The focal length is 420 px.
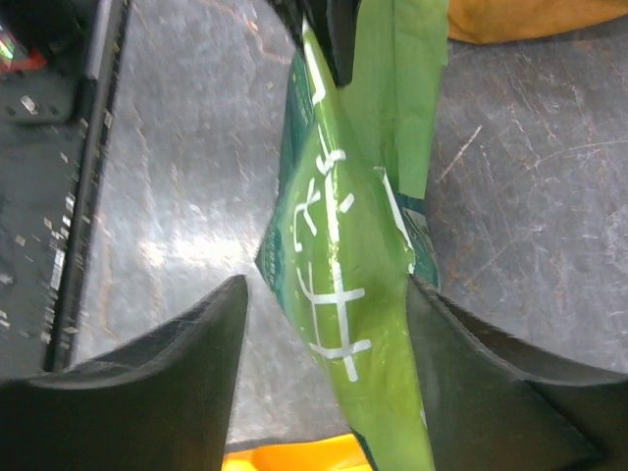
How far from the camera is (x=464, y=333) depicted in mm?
92

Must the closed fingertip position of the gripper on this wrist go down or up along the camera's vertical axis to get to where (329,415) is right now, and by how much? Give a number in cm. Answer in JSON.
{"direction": "down", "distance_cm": 11.5}

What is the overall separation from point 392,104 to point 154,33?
324mm

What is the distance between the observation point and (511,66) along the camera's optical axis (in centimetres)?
38.2

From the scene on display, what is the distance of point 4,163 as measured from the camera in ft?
1.259

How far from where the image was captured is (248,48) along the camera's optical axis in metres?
0.407

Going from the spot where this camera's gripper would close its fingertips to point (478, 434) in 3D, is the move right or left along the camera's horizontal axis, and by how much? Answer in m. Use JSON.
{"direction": "right", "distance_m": 0.025}

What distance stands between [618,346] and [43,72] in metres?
0.546

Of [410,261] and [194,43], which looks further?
[194,43]

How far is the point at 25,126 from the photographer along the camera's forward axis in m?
0.393

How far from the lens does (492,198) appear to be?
34.8 cm

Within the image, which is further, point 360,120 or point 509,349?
point 360,120

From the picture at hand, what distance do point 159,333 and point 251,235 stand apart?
25.7 cm

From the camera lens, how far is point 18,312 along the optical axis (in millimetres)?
346

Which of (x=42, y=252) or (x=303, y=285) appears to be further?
(x=42, y=252)

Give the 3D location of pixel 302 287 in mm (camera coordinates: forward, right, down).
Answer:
(164, -4, 20)

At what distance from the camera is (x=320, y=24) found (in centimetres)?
15.2

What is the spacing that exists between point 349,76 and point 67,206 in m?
0.307

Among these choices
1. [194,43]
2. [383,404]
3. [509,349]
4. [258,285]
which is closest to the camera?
[509,349]

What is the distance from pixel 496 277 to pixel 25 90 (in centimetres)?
44.8

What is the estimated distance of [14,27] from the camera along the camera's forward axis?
0.374 meters

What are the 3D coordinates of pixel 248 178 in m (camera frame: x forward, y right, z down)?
(0.368, -0.056, -0.050)

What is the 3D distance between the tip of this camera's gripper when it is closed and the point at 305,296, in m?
0.015

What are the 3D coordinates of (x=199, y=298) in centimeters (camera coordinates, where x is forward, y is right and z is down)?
(34.2, -9.1, 5.1)

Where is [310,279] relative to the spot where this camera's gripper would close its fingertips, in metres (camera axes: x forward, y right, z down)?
(0.008, -0.006, -0.002)

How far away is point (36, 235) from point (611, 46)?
0.543 metres

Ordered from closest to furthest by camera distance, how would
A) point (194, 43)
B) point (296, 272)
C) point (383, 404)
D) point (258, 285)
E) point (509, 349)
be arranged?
1. point (509, 349)
2. point (383, 404)
3. point (296, 272)
4. point (258, 285)
5. point (194, 43)
